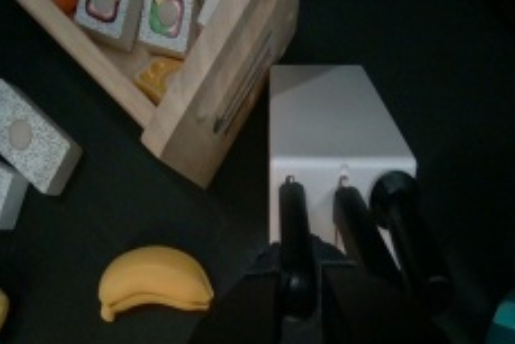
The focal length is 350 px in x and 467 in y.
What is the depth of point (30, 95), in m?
0.300
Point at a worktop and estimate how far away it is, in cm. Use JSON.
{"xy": [79, 243], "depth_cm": 29.1}
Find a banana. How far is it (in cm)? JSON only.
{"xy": [163, 282], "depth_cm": 26.5}
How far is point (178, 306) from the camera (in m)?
0.271
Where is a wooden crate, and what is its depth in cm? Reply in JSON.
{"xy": [199, 84], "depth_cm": 17.0}
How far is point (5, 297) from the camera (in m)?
0.283
